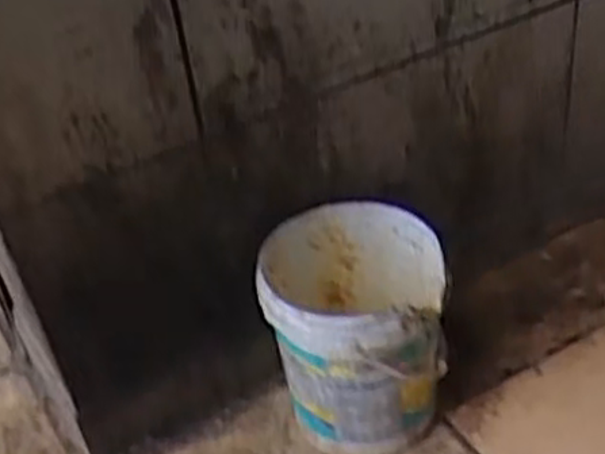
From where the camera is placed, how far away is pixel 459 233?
2.150 meters

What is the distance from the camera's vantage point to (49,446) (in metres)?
1.828

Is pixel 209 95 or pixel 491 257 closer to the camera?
pixel 209 95

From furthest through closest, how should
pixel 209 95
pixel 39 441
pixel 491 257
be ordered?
pixel 491 257 → pixel 39 441 → pixel 209 95

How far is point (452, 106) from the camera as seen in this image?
71.96 inches

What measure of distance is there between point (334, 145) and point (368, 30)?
211mm

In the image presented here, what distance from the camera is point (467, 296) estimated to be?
1.983 metres

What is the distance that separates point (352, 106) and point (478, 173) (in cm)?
51.7

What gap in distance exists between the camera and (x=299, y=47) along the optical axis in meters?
1.562

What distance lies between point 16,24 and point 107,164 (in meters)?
0.277

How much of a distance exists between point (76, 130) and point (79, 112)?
28 millimetres

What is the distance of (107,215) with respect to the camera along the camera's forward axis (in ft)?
5.030

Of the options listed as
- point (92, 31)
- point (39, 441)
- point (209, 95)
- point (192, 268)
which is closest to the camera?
point (92, 31)

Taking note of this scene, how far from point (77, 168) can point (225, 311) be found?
17.19 inches

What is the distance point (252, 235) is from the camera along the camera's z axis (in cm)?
167.7

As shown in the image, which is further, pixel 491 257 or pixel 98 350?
pixel 491 257

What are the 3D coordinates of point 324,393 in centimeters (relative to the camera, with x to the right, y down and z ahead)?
(3.7, 28.8, 158.5)

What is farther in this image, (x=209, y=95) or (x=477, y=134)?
(x=477, y=134)

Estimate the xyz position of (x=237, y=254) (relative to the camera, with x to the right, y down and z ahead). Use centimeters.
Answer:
(-11.7, 5.1, 169.1)

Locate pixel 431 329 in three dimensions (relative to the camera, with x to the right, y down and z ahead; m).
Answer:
(0.224, 0.178, 1.597)

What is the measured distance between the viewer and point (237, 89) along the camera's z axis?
1520 mm

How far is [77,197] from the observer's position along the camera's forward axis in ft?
4.876

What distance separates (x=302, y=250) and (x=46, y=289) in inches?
17.51
